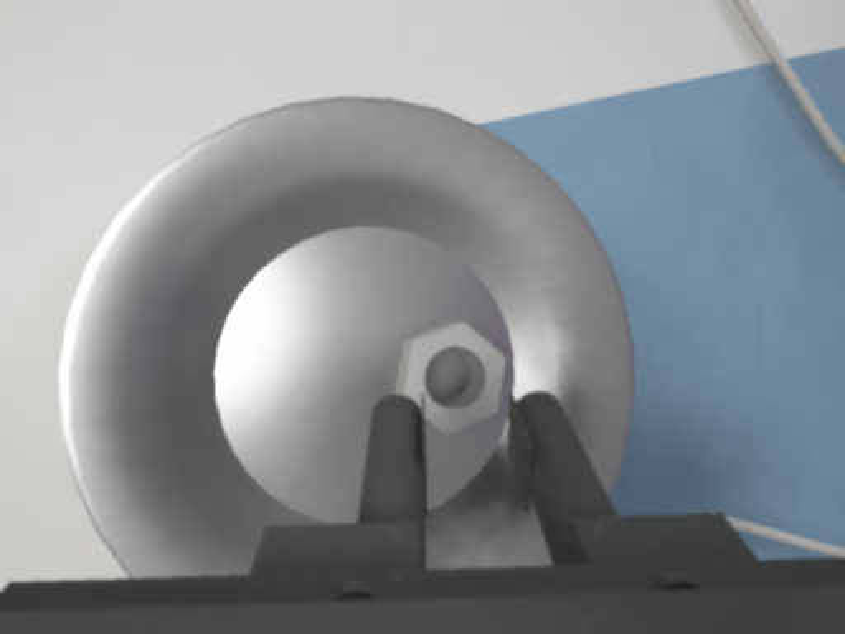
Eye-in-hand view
You point straight at the spot at pixel (106, 296) after moving 4.7 in left and 0.0 in up.
In the plane perpendicular to the gripper's axis, the tool must move to align with the spot at pixel (835, 459) by 8.1 in right and 4.2 in down.
Measured along the approach axis, the fingertips are short of the nut at (479, 383) by 3.7 in.
Measured against the claw, the nut at (479, 383) lies right.
The lateral offset of the plate at (311, 324) from the gripper fingertips is 2.1 in left.
The gripper's remaining advance to be level with the spot at pixel (106, 296) is 3.2 in.
The distance from the camera to the plate at (311, 324) comes out to 8.3 in.
